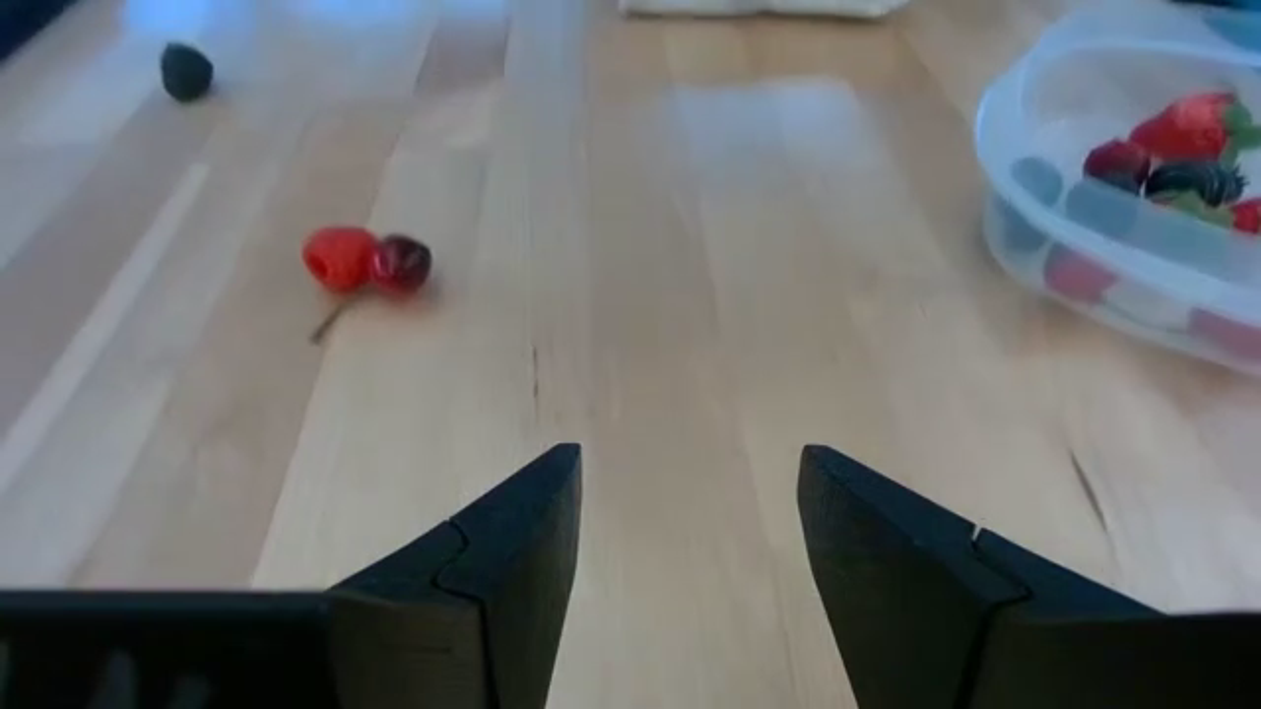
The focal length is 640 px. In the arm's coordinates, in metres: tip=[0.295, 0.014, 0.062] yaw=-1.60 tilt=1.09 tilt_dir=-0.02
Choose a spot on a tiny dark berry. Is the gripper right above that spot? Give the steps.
Tiny dark berry: at (186, 71)
Where the gripper would land: (682, 624)
Offset right in the picture ≈ -0.241 m
Offset up in the picture ≈ 0.268 m
Picture right, in the arm's axes = (cos(yaw), sin(yaw)) = (cos(-1.60), sin(-1.60)) = (-0.029, -1.000)
Picture up, in the arm's axes = (-sin(yaw), cos(yaw)) = (1.000, -0.029)
Move = offset right × picture right + offset up × picture up = -0.241 × (-0.029, -1.000) + 0.268 × (1.000, -0.029) = (0.275, 0.233) m
Target = tip + move = (0.295, 0.014) + (0.275, 0.233) = (0.570, 0.247) m
Length of the move = √(0.275² + 0.233²) = 0.360 m
Lined up (within 0.02 m)? 0.360 ≥ 0.02, so no
